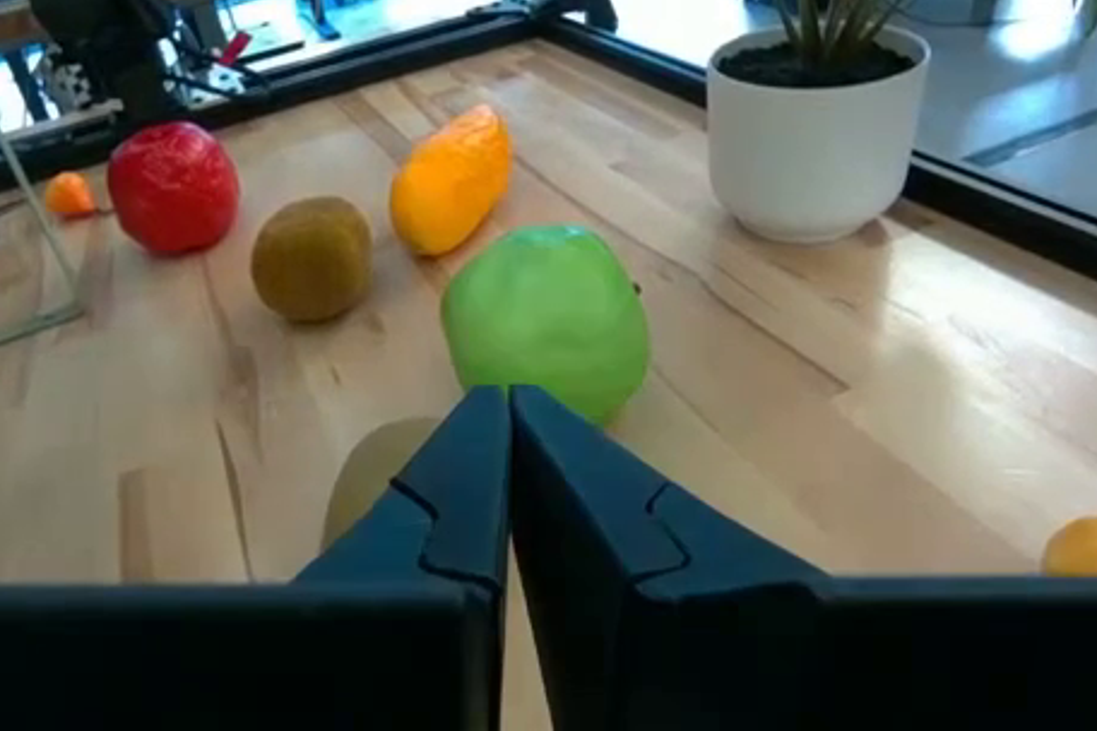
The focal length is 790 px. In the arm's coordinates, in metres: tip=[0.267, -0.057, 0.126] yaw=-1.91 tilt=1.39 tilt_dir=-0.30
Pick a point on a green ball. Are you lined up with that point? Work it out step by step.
Green ball: at (547, 325)
Going straight down, the gripper lands: below the image
Gap right in the image ≈ 0.007 m
Gap up in the image ≈ 0.136 m
Image right, in the arm's axes = (cos(yaw), sin(yaw)) = (cos(-1.91), sin(-1.91)) = (-0.333, -0.943)
Image up, in the arm's axes = (-sin(yaw), cos(yaw)) = (0.943, -0.333)
Move = gap right × image right + gap up × image up = 0.007 × (-0.333, -0.943) + 0.136 × (0.943, -0.333) = (0.126, -0.052) m
Goal = tip + move = (0.267, -0.057) + (0.126, -0.052) = (0.393, -0.109) m
Length of the move = √(0.126² + (-0.052)²) = 0.136 m
Lined up (within 0.02 m)? 0.136 ≥ 0.02, so no
